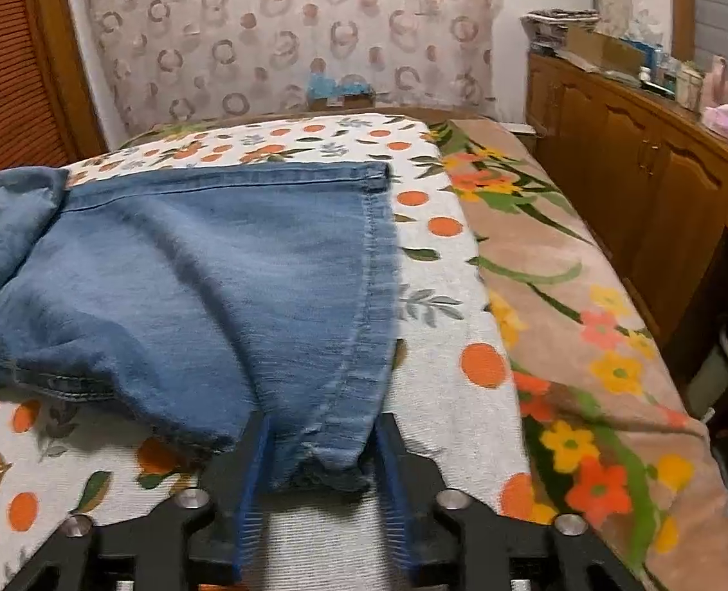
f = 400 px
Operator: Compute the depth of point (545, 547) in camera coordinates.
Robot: 7 cm
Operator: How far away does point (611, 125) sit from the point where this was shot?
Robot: 117 cm
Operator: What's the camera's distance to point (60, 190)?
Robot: 28 cm
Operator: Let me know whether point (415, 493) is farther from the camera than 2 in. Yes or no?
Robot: yes
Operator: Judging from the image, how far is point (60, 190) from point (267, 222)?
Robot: 22 cm
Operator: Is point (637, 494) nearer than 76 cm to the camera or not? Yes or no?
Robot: yes
